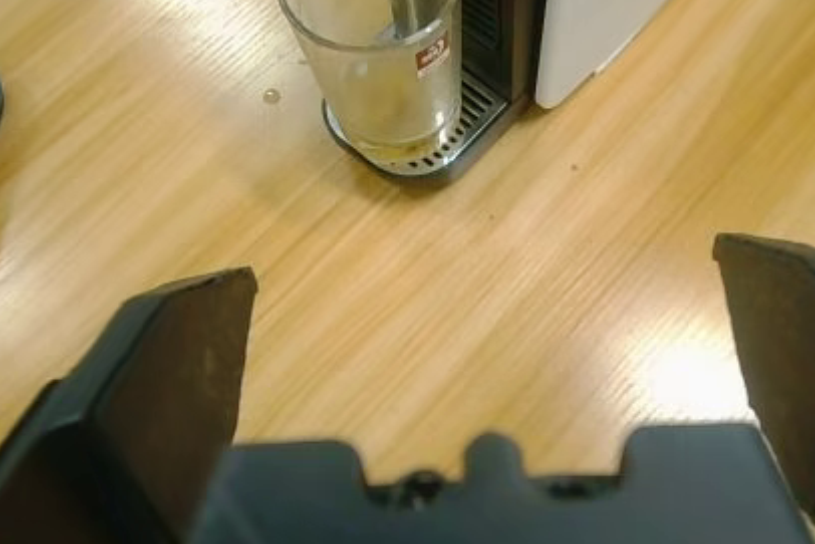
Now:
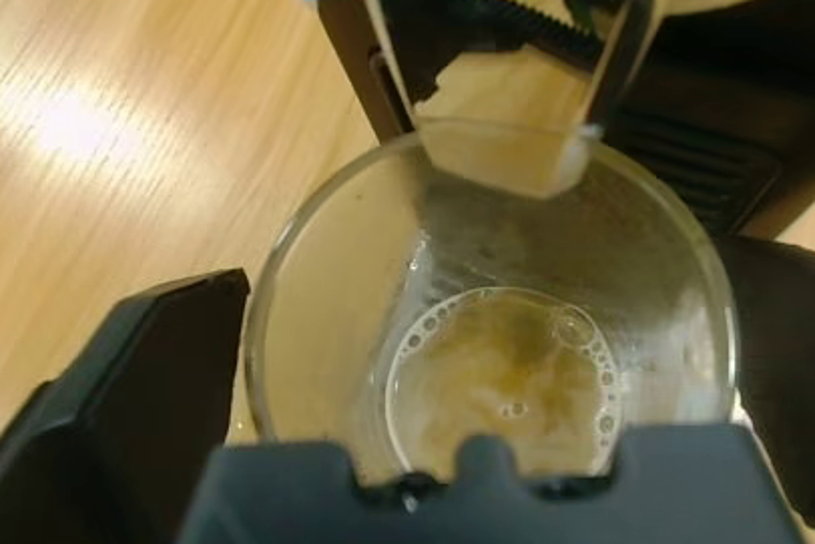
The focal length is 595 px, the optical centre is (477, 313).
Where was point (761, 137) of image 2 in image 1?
out of view
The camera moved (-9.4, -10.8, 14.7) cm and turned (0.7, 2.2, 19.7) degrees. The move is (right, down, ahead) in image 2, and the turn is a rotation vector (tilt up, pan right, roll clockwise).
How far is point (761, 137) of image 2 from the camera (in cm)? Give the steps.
Match in image 1: out of view, so can't triangulate
Estimated depth ≈ 8.5 cm
